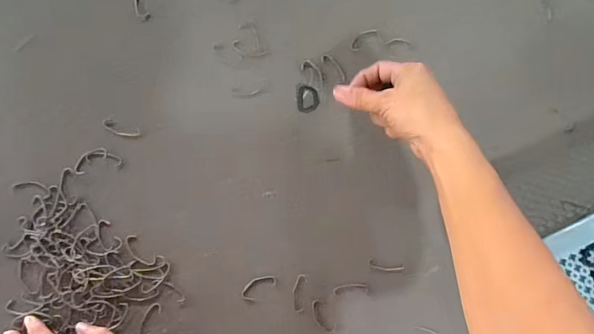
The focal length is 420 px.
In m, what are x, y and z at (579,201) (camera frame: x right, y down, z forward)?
(0.333, 0.040, 0.487)

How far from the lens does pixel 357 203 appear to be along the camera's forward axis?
0.461 metres

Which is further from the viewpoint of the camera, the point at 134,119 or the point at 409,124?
the point at 134,119

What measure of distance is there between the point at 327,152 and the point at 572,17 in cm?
34.4

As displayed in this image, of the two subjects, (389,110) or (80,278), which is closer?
(389,110)

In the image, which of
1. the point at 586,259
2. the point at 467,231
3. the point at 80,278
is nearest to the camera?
the point at 467,231

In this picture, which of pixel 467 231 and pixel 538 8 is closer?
pixel 467 231

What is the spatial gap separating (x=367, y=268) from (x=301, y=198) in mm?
106

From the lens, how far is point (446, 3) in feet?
1.658

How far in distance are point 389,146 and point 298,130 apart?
100 millimetres

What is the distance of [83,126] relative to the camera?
0.449m

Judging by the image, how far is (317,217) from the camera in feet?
1.503

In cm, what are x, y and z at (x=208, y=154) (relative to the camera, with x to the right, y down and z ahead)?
(-9.5, -1.3, 45.3)

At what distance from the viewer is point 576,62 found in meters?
0.496

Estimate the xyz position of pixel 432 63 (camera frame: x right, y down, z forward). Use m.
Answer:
(0.160, -0.122, 0.495)

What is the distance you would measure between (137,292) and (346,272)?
0.714ft

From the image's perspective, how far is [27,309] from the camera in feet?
1.369

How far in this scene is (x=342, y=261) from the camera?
45.8 centimetres

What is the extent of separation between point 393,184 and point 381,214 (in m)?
0.036

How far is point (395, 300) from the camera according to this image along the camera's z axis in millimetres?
455

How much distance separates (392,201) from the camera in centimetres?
45.6

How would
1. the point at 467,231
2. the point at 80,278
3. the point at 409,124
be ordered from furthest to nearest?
1. the point at 80,278
2. the point at 409,124
3. the point at 467,231

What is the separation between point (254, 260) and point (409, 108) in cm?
22.7
